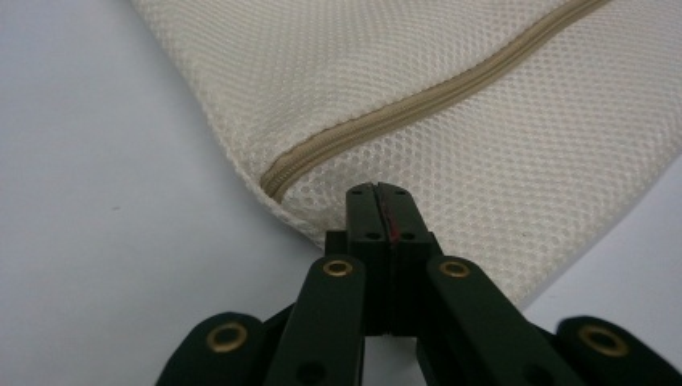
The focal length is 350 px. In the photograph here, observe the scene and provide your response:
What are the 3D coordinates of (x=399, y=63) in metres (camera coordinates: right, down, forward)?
(0.029, -0.064, 0.171)

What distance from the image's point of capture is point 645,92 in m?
0.179

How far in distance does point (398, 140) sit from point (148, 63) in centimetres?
13.2

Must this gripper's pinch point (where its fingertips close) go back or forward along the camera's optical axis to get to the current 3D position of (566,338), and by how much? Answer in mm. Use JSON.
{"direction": "back", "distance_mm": 56}

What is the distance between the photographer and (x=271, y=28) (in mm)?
187

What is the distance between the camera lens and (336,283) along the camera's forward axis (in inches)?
2.68

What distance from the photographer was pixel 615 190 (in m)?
0.146

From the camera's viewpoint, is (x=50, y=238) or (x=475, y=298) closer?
(x=475, y=298)

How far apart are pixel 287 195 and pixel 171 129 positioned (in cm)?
7.6

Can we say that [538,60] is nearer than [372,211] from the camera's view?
No

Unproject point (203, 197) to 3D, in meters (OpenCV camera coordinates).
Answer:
(-0.057, 0.002, 0.145)

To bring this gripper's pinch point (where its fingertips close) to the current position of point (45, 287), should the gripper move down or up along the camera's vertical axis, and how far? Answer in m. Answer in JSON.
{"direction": "down", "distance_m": 0.026}

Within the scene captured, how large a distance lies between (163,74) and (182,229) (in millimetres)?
85

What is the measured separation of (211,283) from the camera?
12.9 centimetres

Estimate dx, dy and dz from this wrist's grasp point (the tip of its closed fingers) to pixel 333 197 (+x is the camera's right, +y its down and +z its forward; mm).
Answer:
(-12, -6, 13)

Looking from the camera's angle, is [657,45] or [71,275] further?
[657,45]

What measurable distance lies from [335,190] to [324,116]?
32 mm

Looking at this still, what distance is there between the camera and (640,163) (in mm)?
159

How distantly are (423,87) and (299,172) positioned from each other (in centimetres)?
7.9

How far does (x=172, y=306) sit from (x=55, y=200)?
0.068 meters

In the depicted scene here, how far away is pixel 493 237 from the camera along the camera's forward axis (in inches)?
4.95

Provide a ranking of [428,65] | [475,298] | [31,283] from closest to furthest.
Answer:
1. [475,298]
2. [31,283]
3. [428,65]

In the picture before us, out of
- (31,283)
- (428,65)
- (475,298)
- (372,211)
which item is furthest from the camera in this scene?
(428,65)

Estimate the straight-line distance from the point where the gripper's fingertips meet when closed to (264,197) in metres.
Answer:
0.037

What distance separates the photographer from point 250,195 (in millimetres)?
139

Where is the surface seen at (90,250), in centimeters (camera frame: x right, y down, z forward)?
(-9.5, 2.2, 13.2)

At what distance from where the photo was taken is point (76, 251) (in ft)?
0.429
